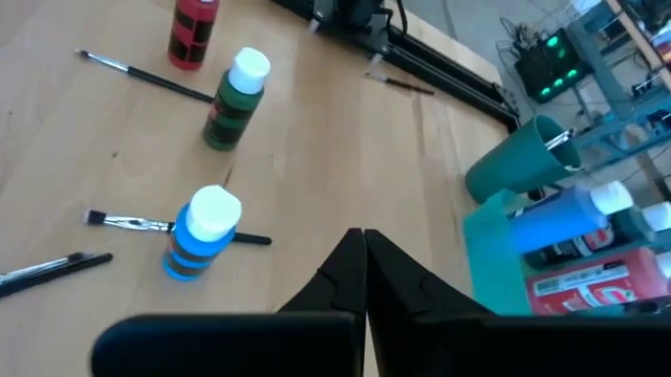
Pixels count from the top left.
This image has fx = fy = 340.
Question: Depth estimate for the spot at (368,233), please.
[A] 10.2 centimetres
[B] 1.2 centimetres
[C] 5.0 centimetres
[D] 2.5 centimetres
Answer: A

Question: What is the distance between the spot at (194,174) and the spot at (299,113), measured point to point?
[A] 14.5 centimetres
[B] 9.6 centimetres
Answer: A

Question: In this image, which is closer: the spot at (131,241) or the spot at (299,113)?
[A] the spot at (299,113)
[B] the spot at (131,241)
Answer: B

Question: What is the direct line distance between the spot at (241,78) and the spot at (257,25)?
[A] 45.1 centimetres
[B] 21.4 centimetres
Answer: B

Question: distance from camera to the spot at (364,261)?
[A] 8.1 centimetres
[B] 4.3 centimetres
Answer: A

Question: Quick one: depth of the spot at (257,25)?
[A] 22.1 centimetres
[B] 42.0 centimetres
[C] 79.8 centimetres
Answer: B

